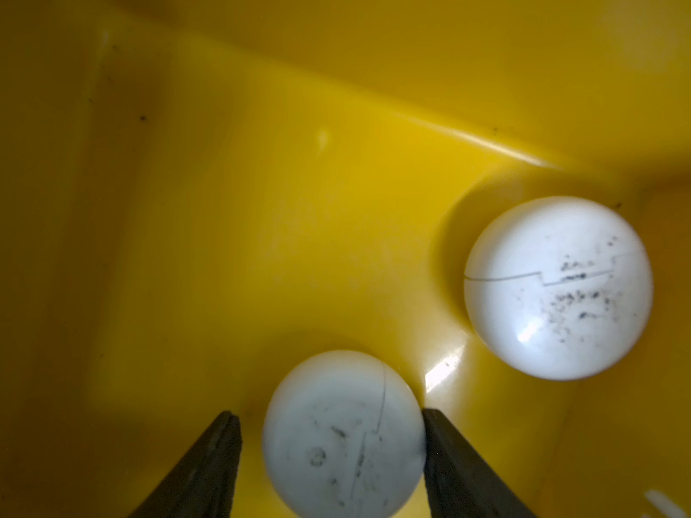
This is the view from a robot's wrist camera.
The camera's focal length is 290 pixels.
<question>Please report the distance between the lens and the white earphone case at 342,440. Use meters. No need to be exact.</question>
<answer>0.08 meters.</answer>
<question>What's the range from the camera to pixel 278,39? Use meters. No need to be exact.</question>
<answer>0.08 meters.</answer>
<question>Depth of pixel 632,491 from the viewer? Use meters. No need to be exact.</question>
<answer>0.08 meters.</answer>
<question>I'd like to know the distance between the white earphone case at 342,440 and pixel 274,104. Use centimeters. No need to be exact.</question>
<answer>10 centimeters.</answer>
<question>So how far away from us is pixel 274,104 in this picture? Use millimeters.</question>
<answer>97 millimeters.</answer>
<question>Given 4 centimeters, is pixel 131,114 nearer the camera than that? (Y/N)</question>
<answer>N.</answer>
